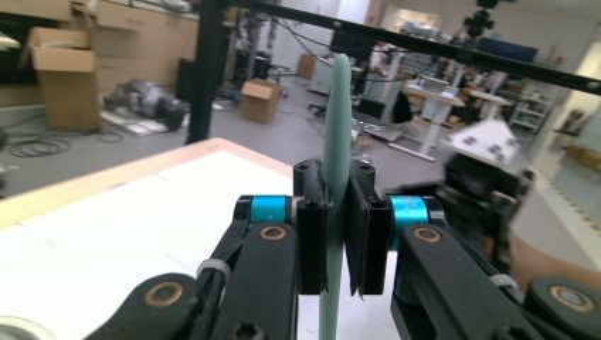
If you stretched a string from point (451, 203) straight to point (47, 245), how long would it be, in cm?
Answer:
Approx. 44.1cm.
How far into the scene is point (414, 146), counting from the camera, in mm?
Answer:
Approx. 3626mm.
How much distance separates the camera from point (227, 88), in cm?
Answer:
Approx. 359.4cm.
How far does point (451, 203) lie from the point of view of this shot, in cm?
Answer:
Approx. 27.9cm.
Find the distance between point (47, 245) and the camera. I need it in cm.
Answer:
Approx. 35.4cm.
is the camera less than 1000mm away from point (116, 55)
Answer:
Nope.
